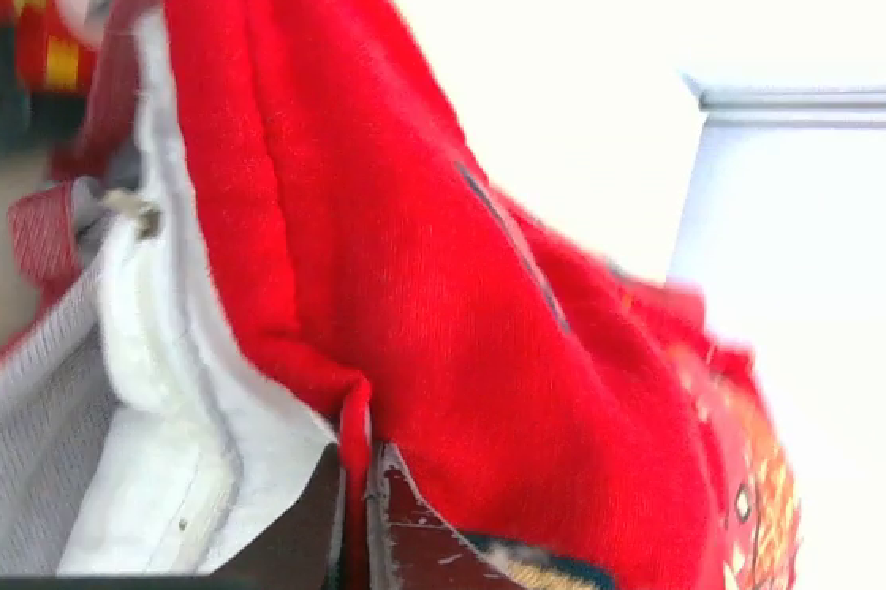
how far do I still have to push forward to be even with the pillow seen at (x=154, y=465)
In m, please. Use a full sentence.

The remaining forward travel before the fingers are even with the pillow seen at (x=154, y=465) is 0.009 meters.

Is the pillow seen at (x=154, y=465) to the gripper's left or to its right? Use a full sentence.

Relative to my fingers, the pillow seen at (x=154, y=465) is on my left.

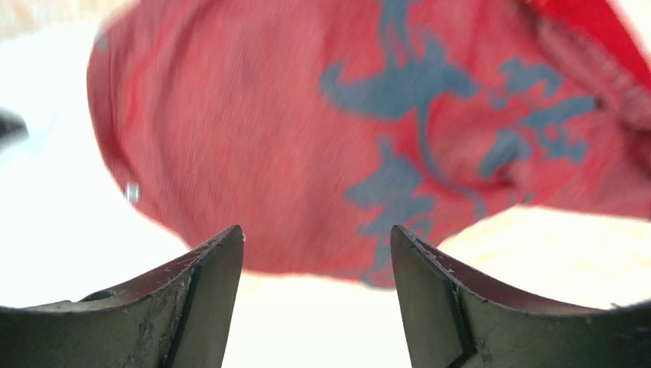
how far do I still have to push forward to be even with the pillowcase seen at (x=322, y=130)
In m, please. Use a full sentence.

The remaining forward travel before the fingers are even with the pillowcase seen at (x=322, y=130) is 0.134 meters.

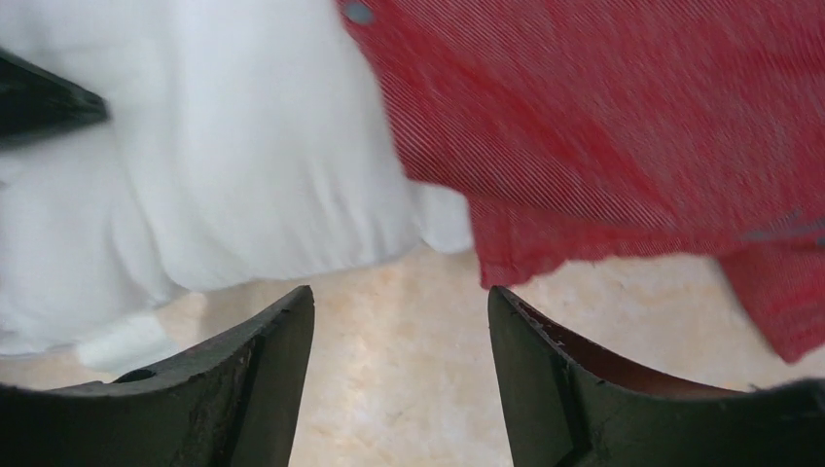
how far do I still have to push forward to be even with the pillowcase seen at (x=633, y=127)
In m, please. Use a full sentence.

The remaining forward travel before the fingers are even with the pillowcase seen at (x=633, y=127) is 0.071 meters.

